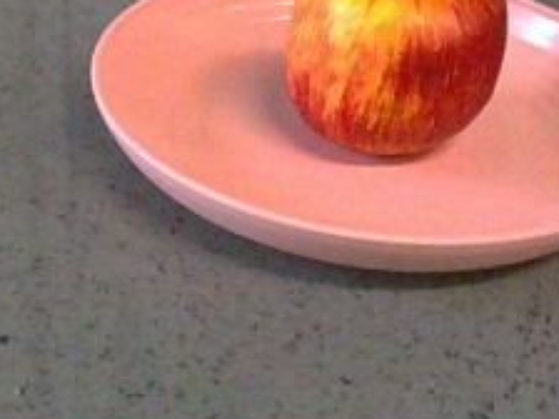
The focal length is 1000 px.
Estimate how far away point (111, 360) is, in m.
0.257
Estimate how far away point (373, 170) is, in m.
0.328
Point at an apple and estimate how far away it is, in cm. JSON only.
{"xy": [393, 46], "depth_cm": 30.2}
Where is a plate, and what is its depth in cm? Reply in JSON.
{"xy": [208, 123], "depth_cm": 35.3}
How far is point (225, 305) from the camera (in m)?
0.275
